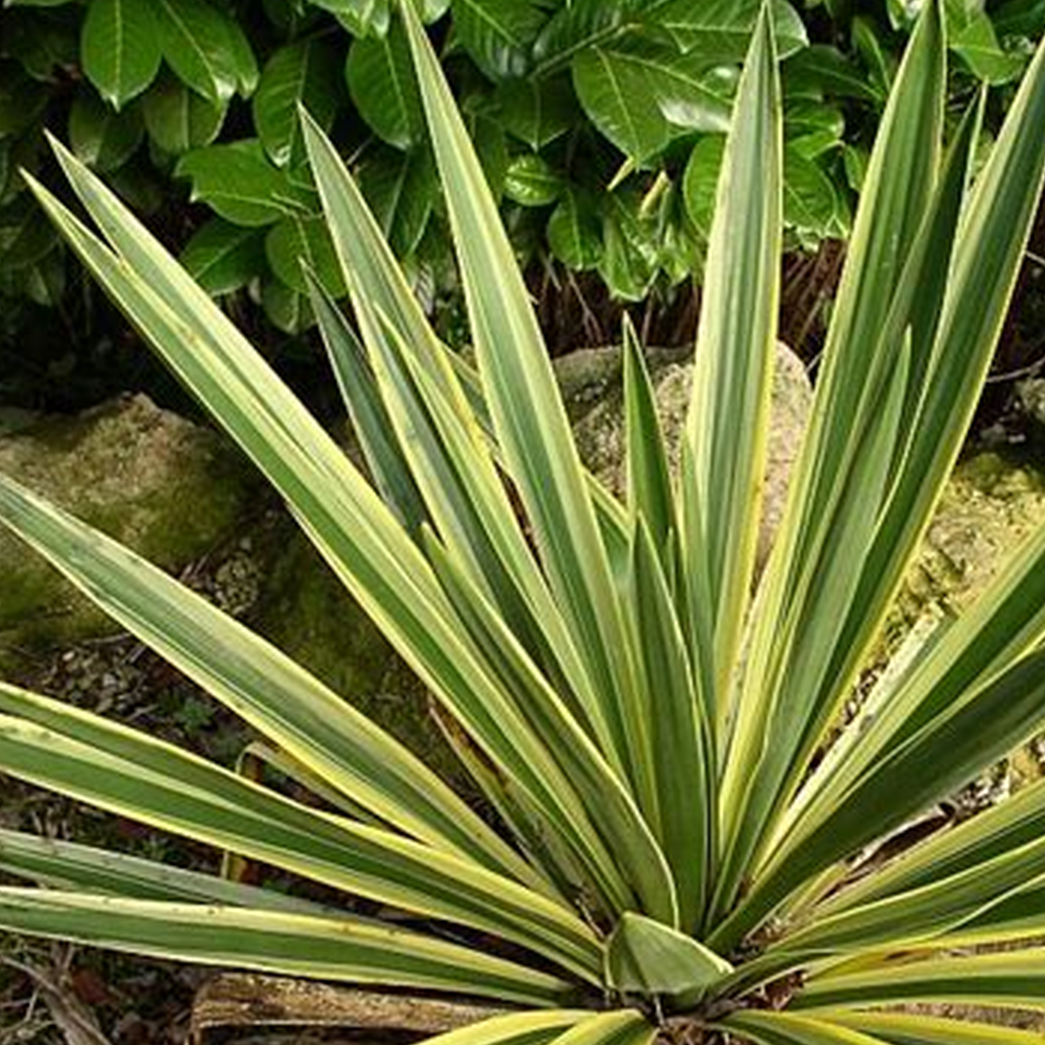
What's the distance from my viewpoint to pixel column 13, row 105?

1.82 meters.

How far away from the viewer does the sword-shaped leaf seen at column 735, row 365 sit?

1.52 meters.

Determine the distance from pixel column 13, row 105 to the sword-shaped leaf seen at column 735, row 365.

0.62 meters.

